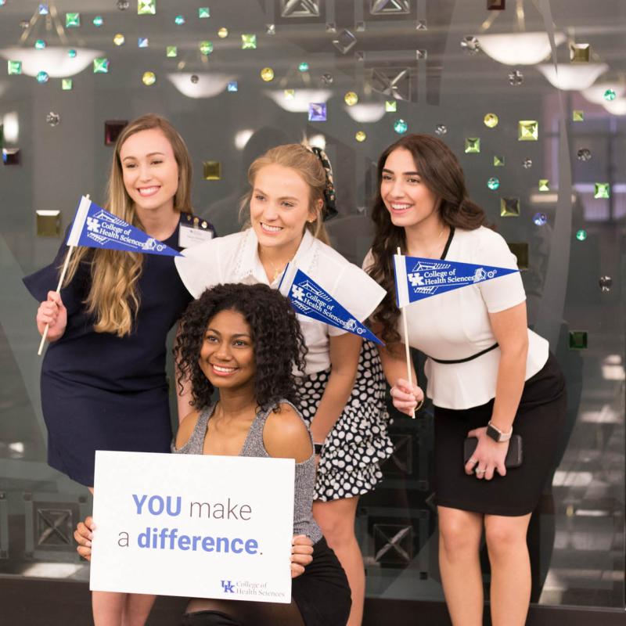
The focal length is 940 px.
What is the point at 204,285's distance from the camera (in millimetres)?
2887

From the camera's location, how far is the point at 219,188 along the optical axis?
353 cm

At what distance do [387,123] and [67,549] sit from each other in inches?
80.8

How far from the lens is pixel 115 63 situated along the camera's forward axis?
11.6 feet

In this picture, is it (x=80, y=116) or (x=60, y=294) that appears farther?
(x=80, y=116)

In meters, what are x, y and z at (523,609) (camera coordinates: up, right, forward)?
(-0.94, 0.66, 2.97)

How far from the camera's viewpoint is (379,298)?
2.86 metres

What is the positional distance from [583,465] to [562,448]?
10cm

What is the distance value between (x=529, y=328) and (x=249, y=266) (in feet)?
3.73

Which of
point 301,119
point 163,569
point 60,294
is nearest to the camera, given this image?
point 163,569

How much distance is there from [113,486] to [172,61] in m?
1.82

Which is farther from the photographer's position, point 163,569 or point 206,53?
point 206,53

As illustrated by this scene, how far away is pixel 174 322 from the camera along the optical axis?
9.98 feet

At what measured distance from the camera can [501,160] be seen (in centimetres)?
340

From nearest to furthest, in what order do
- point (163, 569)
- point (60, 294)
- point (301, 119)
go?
point (163, 569) < point (60, 294) < point (301, 119)

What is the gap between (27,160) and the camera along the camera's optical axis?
3.61 metres

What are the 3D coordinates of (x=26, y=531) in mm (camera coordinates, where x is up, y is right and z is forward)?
(-859, -1123, 3699)

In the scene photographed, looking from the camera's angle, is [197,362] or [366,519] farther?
[366,519]

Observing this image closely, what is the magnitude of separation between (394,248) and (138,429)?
1.00 m

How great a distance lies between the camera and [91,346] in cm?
297

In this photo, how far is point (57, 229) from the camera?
3609 millimetres

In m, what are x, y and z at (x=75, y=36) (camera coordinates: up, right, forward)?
(1.05, -0.90, 3.56)

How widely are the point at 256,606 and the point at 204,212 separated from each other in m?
1.66
